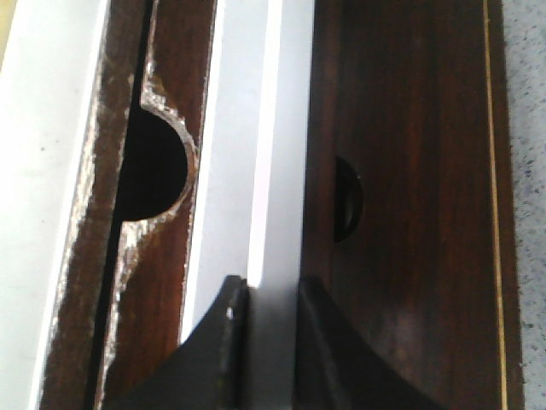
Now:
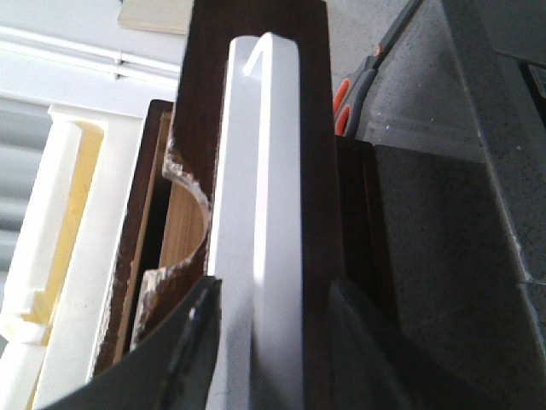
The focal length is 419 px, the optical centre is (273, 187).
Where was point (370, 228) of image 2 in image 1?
[486, 81]
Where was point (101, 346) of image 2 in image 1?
[79, 228]
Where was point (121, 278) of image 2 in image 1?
[111, 106]
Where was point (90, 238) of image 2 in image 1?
[44, 22]
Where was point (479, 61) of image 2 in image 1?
out of view
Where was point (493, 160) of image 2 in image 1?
out of view
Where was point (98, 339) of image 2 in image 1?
[72, 214]
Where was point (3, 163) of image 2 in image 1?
out of view
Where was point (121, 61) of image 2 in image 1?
out of view
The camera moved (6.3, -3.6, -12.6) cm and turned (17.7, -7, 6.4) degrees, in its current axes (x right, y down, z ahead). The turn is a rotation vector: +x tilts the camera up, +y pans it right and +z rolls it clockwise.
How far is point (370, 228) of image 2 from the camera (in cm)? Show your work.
In image 1: (486, 81)
Lens distortion: small
Without the rotation = (486, 81) rotated by (-17.7, 7, -6.4) degrees = (538, 183)
Disparity in x = 538 - 370 = 168 px
Pixels from centre = 538 - 273 = 265 px
Depth = (focal length * move right - pixels from centre * move ahead) / disparity = (419 * 6.3 - 265 * (-12.6)) / 168 = (2639.7 - (-3339)) / 168 = 5978.7 / 168 = 35.6 cm
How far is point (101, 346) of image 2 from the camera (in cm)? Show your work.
In image 1: (79, 228)
Lens distortion: small
Without the rotation = (79, 228) rotated by (-17.7, 7, -6.4) degrees = (138, 382)
Disparity in x = 138 - 101 = 37 px
Pixels from centre = 138 - 273 = -135 px
Depth = (focal length * move right - pixels from centre * move ahead) / disparity = (419 * 6.3 - (-135) * (-12.6)) / 37 = (2639.7 - 1701) / 37 = 938.7 / 37 = 25.4 cm
